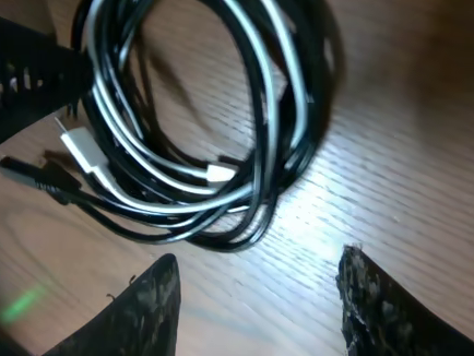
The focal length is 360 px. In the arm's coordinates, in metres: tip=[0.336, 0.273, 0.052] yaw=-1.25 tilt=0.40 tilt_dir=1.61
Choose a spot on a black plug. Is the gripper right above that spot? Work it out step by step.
Black plug: at (25, 170)
Where the gripper would land: (307, 197)
Error right in the picture ≈ -0.149 m
Error up in the picture ≈ -0.004 m
Picture right, in the arm's axes = (cos(yaw), sin(yaw)) = (cos(-1.25), sin(-1.25)) = (0.315, -0.949)
Picture up, in the arm's axes = (-sin(yaw), cos(yaw)) = (0.949, 0.315)
Move = error right × picture right + error up × picture up = -0.149 × (0.315, -0.949) + (-0.004) × (0.949, 0.315) = (-0.051, 0.140) m
Goal = tip + move = (0.336, 0.273) + (-0.051, 0.140) = (0.285, 0.413) m
Length of the move = √((-0.051)² + 0.140²) = 0.149 m
Lined up (within 0.02 m)? 0.149 ≥ 0.02, so no
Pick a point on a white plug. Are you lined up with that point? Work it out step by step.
White plug: at (80, 150)
Where the gripper would land: (307, 197)
Error right in the picture ≈ -0.108 m
Error up in the picture ≈ 0.013 m
Picture right, in the arm's axes = (cos(yaw), sin(yaw)) = (cos(-1.25), sin(-1.25)) = (0.315, -0.949)
Picture up, in the arm's axes = (-sin(yaw), cos(yaw)) = (0.949, 0.315)
Move = error right × picture right + error up × picture up = -0.108 × (0.315, -0.949) + 0.013 × (0.949, 0.315) = (-0.022, 0.107) m
Goal = tip + move = (0.336, 0.273) + (-0.022, 0.107) = (0.314, 0.380) m
Length of the move = √((-0.022)² + 0.107²) = 0.109 m
Lined up (within 0.02 m)? 0.109 ≥ 0.02, so no
